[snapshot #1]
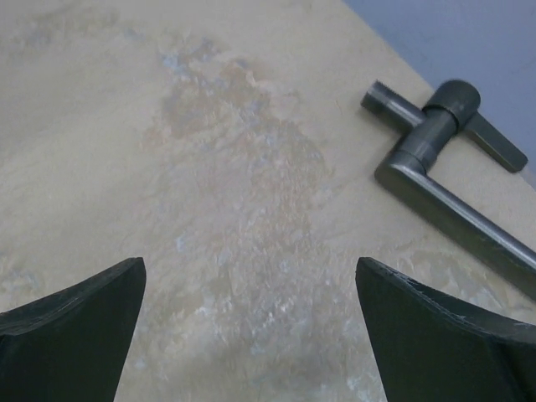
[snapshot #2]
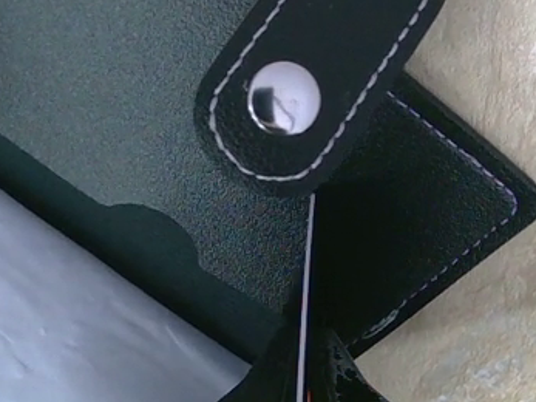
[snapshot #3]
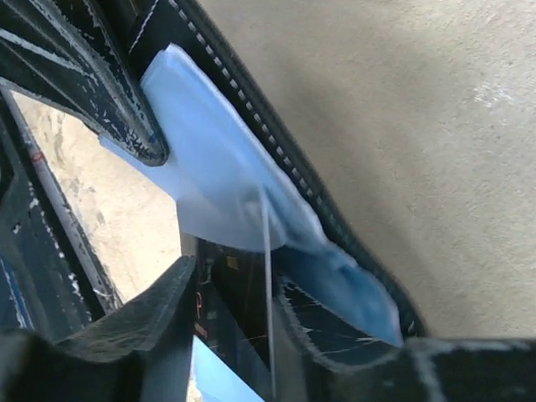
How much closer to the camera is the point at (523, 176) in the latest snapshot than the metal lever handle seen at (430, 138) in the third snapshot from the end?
4.4 in
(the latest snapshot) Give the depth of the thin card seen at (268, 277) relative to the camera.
4.6 in
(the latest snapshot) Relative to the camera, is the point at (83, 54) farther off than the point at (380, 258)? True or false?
false
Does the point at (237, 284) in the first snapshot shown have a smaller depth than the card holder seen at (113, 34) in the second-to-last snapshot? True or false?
false
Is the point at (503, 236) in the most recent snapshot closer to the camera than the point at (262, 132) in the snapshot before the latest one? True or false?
false
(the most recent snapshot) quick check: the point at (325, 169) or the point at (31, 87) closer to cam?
the point at (31, 87)
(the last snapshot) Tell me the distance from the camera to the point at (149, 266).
8.6 in
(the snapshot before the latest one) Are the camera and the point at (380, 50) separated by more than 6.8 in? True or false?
false
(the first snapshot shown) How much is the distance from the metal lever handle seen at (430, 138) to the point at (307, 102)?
3.4 in
